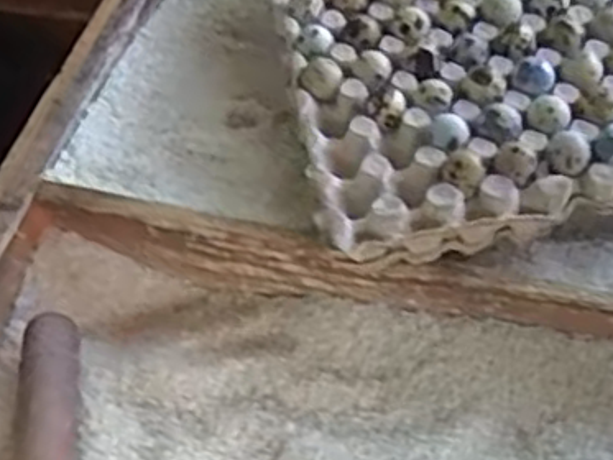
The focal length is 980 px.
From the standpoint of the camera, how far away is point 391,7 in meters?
0.620

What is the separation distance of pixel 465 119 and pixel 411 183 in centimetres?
5.1

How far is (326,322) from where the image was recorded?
1.940 ft

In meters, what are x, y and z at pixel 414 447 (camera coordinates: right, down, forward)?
(0.061, 0.123, 0.544)

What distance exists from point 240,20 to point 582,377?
36.9 cm

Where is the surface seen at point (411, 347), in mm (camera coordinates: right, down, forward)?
(63, 70, 577)

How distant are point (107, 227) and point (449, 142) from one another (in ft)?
0.713

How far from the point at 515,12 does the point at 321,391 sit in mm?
265

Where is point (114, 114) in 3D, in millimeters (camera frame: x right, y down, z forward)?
(-126, -76, 657)

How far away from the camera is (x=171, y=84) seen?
0.686 meters

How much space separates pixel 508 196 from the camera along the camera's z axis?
531 millimetres

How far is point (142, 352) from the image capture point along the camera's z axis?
0.586 meters

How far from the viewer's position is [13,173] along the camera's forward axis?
2.031ft

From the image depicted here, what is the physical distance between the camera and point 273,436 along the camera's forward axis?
55.4cm

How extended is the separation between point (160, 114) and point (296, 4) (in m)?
0.118

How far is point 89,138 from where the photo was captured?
2.112 feet

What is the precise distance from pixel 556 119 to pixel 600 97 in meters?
0.033

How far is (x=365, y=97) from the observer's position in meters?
0.583
